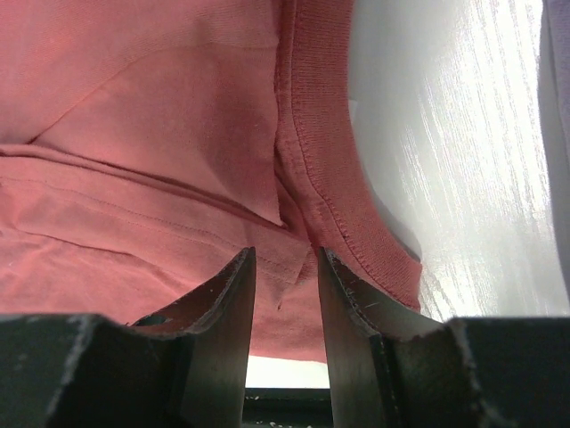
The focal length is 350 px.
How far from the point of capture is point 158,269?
215 mm

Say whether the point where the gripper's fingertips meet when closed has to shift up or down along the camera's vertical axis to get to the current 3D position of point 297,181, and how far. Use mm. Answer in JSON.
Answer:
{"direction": "up", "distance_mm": 33}

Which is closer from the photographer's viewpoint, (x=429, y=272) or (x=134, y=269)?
(x=429, y=272)

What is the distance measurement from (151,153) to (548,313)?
8.03 inches

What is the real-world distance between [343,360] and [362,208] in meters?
0.086

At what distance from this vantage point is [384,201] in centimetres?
15.3

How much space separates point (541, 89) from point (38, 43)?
0.743 ft

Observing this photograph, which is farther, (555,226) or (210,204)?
(210,204)

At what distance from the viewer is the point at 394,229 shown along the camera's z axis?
15.7cm

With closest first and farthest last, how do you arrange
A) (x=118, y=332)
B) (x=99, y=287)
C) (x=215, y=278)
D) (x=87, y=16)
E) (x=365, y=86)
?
(x=118, y=332), (x=215, y=278), (x=365, y=86), (x=87, y=16), (x=99, y=287)

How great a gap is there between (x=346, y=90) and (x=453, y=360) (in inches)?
4.65

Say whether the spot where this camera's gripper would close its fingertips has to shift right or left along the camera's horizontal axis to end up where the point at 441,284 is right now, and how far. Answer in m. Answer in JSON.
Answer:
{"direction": "right", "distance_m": 0.074}

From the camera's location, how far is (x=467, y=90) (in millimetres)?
122

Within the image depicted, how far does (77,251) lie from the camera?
0.237m

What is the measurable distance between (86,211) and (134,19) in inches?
4.80

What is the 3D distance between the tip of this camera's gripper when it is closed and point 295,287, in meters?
0.036

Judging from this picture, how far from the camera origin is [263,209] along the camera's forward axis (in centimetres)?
16.2

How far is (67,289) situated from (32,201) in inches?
3.21

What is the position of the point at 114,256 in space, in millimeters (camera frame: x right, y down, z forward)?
(-119, 27, 227)

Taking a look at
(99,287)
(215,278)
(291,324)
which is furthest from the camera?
(99,287)

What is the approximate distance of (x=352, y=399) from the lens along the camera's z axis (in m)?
0.066

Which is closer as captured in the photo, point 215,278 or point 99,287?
point 215,278

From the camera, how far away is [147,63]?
15.5 cm

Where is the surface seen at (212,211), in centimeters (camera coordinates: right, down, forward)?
(-4.0, -0.3, 17.4)

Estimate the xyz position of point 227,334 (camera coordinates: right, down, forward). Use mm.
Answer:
(-15, 27, 79)

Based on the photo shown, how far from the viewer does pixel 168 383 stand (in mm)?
50

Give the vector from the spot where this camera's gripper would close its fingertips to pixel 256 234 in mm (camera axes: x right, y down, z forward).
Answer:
(-16, -8, 18)
